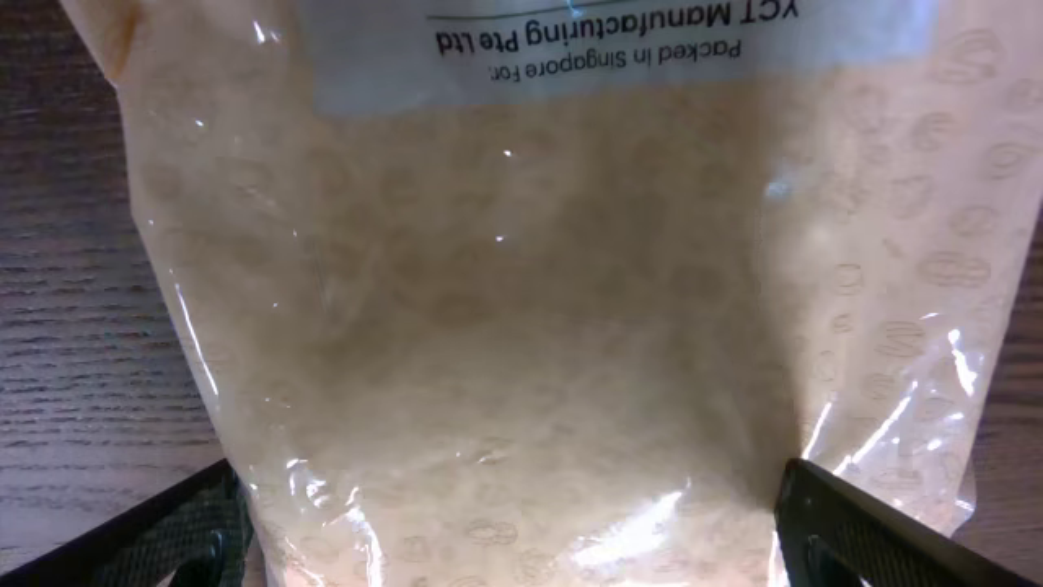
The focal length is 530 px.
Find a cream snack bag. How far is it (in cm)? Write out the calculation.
Position in the image: (589, 250)
Endpoints: (165, 293), (1014, 293)
Span in the image = 1014 - 165 = 849 px
Physical span ≈ 12.5 cm
Depth = focal length × physical span / span in the image = 530 × 12.5 / 849 = 7.8 cm
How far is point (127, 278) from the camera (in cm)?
9.3
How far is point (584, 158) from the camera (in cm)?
7.4
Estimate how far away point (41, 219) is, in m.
0.088
